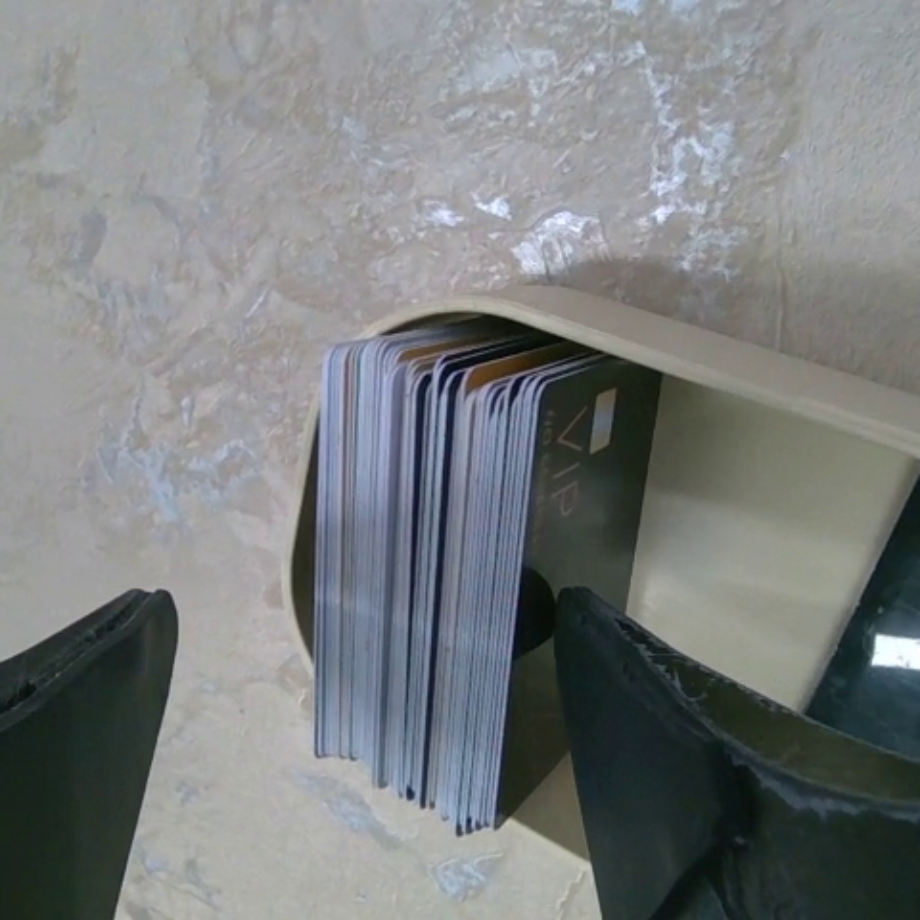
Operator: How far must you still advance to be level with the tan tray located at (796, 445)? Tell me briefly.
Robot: 1.1 inches ahead.
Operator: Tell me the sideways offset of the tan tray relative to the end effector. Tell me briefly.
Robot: 3.3 inches to the right.
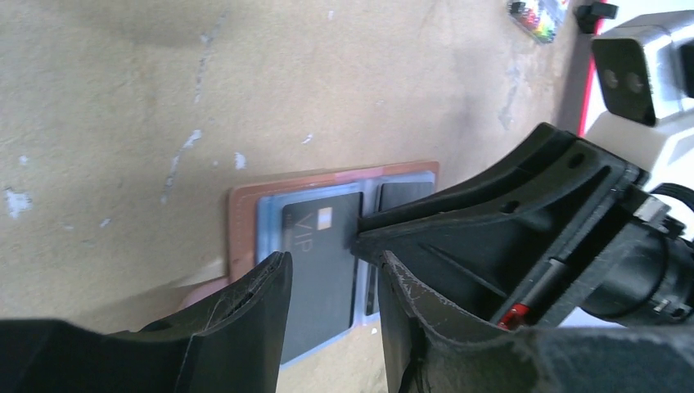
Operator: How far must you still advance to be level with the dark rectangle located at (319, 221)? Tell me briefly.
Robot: 1.2 inches ahead.
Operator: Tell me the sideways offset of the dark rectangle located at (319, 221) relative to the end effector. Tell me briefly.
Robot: 0.3 inches to the left.
